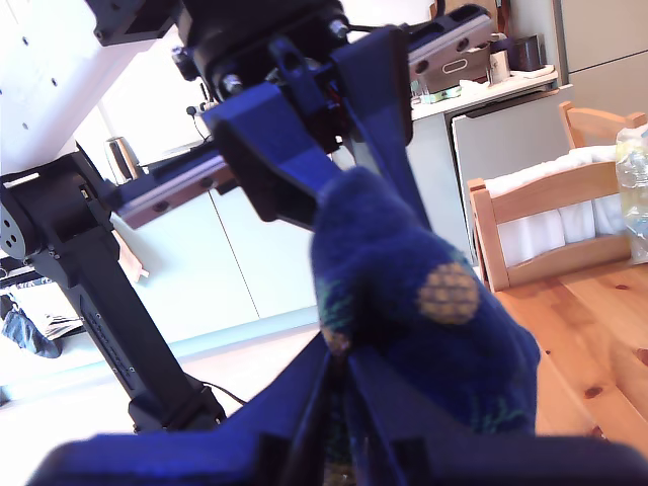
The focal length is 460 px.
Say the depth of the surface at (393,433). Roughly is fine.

About 8cm

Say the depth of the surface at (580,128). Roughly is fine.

About 115cm

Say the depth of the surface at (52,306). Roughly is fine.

About 231cm

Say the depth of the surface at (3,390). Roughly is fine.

About 268cm

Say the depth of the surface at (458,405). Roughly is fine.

About 12cm

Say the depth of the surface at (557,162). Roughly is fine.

About 81cm

